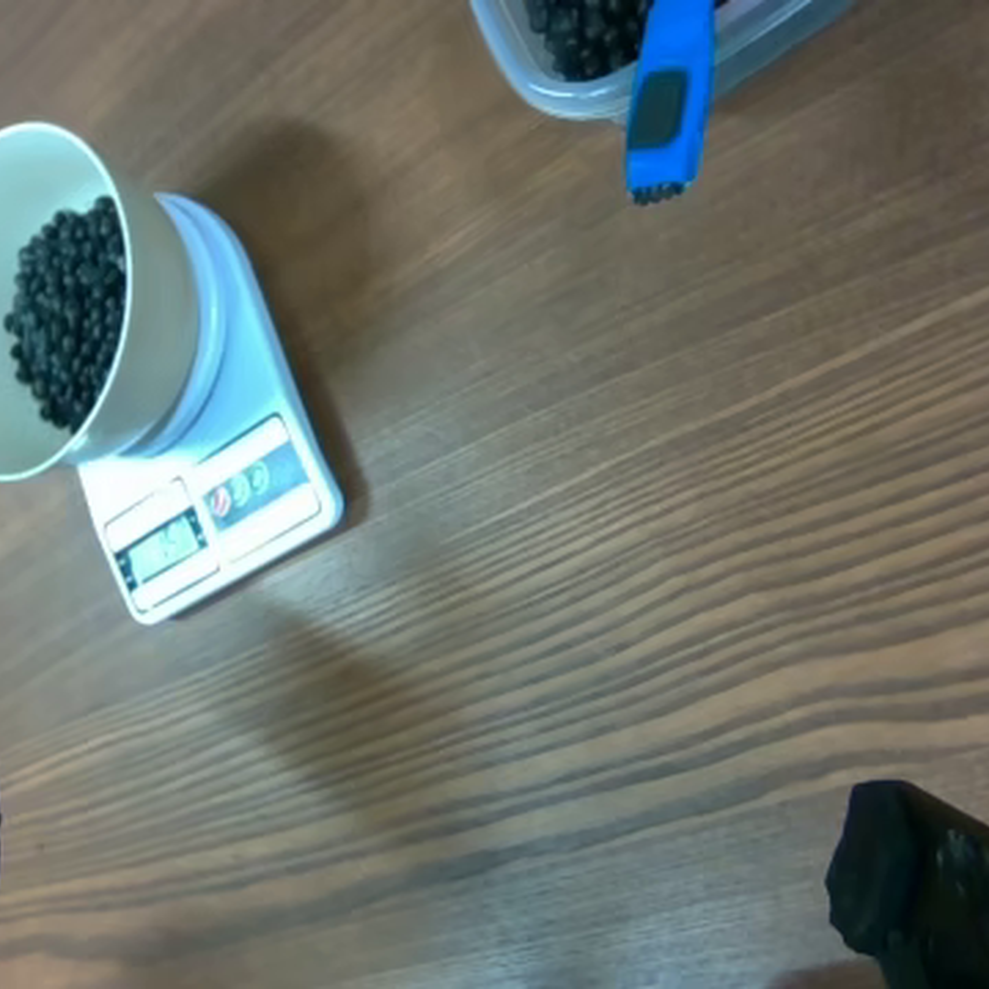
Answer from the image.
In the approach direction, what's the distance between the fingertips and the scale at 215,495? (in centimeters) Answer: 34.7
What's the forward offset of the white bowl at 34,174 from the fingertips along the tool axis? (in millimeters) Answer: 399
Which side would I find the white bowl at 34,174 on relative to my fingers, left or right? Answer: left
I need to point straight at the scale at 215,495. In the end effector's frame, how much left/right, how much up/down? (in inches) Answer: left: 4.5; down: 4.8
